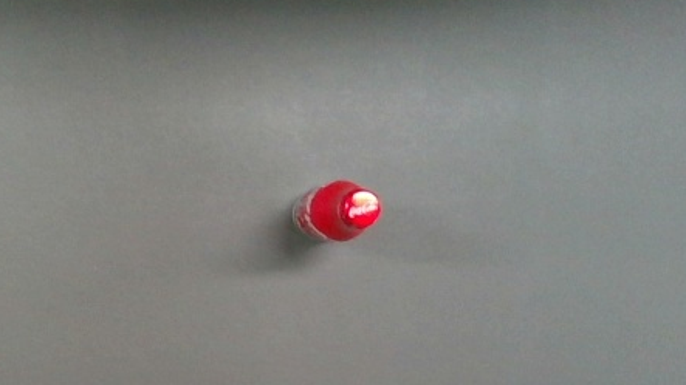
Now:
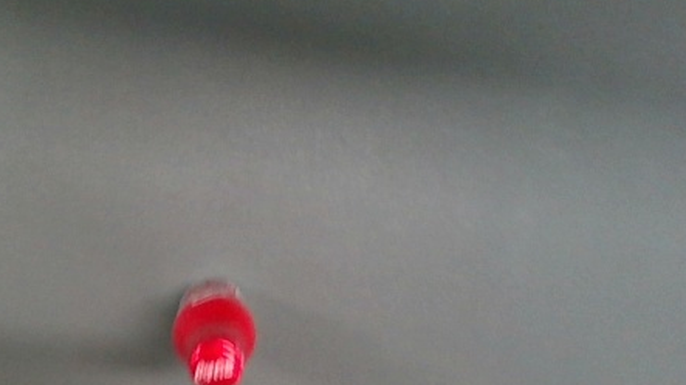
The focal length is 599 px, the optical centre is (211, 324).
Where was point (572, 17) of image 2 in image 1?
out of view
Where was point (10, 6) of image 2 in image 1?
[135, 10]
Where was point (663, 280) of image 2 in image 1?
[669, 131]
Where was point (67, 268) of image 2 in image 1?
[204, 200]
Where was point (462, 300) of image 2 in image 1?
[511, 175]
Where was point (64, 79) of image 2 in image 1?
[182, 57]
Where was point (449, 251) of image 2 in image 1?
[494, 137]
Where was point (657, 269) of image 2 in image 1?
[662, 124]
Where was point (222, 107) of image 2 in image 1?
[303, 57]
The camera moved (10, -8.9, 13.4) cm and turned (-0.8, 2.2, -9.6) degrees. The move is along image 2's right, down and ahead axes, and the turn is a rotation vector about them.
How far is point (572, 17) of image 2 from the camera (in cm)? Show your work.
Same point in image 1: out of view, so can't triangulate
Estimated depth ≈ 42.4 cm
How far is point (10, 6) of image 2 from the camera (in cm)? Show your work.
Same point in image 1: (135, 10)
Lens distortion: small
Without the rotation = (135, 10) rotated by (0.8, -2.2, 9.6) degrees = (166, -12)
Shift in x = 166 − 10 = 156 px
Pixels from centre = 166 − 211 = -45 px
Depth = (focal length × move right − pixels from centre × move ahead) / shift = (599 × 10 − (-45) × 13.4) / 156 = (5990 − (-603)) / 156 = 6593 / 156 = 42.3 cm
